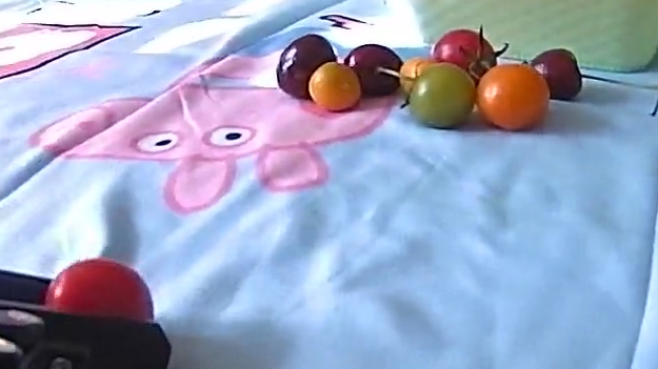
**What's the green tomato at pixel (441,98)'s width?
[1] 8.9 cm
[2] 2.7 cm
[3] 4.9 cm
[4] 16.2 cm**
2

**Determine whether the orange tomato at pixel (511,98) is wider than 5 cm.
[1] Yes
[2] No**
2

